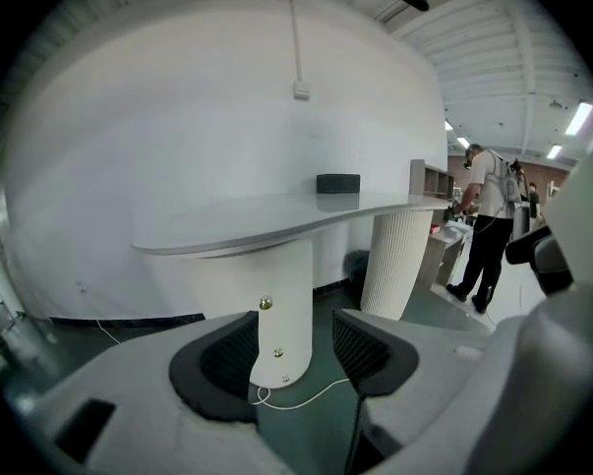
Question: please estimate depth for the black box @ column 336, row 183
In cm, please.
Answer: 72.0 cm

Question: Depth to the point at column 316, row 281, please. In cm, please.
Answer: 104.7 cm

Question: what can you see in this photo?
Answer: there's a curved table on pale pedestals with a dark box on top, a white wall, a shelf unit, a cable on the floor, someone standing to the right, and the gripper's jaws up front.

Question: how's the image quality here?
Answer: a bit soft, with fisheye distortion and dark corners

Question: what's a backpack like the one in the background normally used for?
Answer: carrying things on your back

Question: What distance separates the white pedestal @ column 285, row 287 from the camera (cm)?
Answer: 32.0 cm

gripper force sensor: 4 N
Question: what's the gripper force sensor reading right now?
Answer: the gripper force sensor reads 4 N.

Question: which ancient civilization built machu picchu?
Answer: the inca

